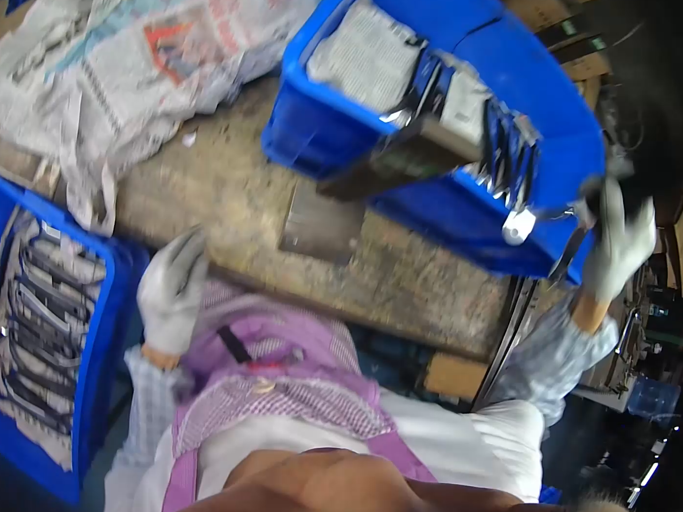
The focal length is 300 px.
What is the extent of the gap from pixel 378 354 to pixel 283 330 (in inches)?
35.11

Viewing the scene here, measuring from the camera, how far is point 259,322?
0.49 metres

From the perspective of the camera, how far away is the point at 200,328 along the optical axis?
1.603 ft

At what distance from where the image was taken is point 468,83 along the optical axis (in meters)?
0.46

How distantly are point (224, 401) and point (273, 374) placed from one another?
2.94 inches

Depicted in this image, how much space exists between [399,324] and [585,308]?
289mm

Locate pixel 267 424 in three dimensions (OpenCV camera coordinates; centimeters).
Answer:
(-7.3, 16.3, 25.4)

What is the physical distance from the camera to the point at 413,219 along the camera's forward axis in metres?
0.45

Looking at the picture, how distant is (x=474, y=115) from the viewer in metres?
0.43

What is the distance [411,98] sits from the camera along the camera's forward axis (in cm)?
37.3

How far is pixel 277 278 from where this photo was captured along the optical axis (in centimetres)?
39.5

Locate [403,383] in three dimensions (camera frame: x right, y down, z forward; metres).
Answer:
(0.278, 0.572, 1.252)

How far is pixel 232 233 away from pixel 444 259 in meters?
0.34

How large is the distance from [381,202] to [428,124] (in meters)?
0.27

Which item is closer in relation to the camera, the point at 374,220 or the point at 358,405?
the point at 358,405

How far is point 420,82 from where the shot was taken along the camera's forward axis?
0.38m

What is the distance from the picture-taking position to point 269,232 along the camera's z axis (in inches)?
15.31

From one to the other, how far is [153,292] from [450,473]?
12.50 inches

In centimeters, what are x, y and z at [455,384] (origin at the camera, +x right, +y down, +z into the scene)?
(35.8, 40.0, 83.5)
